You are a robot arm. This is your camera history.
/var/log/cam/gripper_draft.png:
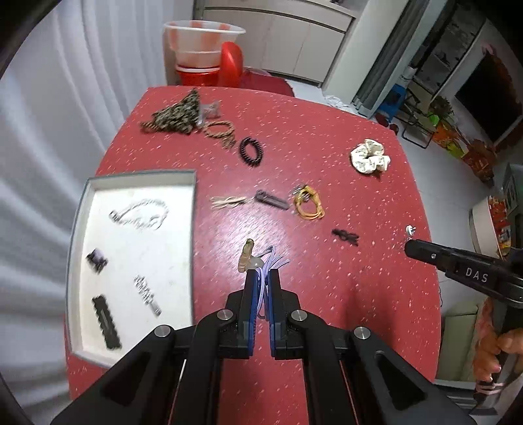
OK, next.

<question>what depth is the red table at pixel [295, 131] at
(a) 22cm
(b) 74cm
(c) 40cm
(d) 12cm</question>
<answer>c</answer>
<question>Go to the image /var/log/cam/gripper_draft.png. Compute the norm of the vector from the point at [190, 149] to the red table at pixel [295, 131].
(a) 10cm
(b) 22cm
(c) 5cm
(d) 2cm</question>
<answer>b</answer>
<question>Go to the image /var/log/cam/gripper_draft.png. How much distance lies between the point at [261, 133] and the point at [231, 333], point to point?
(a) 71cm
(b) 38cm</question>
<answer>b</answer>
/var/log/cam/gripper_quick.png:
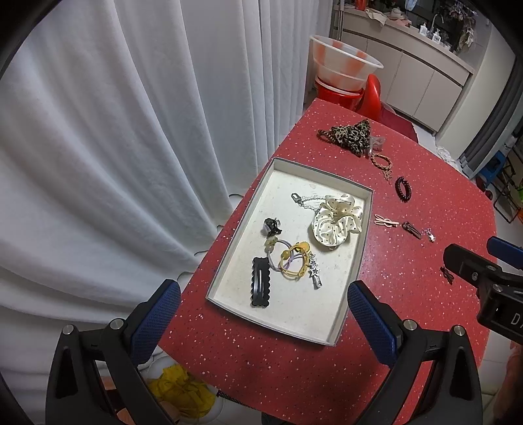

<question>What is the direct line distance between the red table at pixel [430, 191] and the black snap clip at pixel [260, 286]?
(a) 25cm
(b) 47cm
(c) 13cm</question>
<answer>b</answer>
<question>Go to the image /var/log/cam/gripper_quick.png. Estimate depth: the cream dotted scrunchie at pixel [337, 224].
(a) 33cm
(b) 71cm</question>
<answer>a</answer>
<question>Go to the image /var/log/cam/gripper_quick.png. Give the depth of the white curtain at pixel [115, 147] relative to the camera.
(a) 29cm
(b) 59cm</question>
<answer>a</answer>
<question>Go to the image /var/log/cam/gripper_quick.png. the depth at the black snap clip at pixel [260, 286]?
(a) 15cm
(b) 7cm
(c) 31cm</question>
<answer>c</answer>
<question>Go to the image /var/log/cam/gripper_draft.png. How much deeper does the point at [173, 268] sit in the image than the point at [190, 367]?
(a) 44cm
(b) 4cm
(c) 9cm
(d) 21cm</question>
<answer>d</answer>
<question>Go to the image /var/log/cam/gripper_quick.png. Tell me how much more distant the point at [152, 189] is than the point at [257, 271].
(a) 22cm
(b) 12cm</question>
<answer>b</answer>
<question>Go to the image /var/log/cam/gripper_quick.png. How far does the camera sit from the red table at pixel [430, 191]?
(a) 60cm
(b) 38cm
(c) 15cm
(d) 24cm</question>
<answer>b</answer>
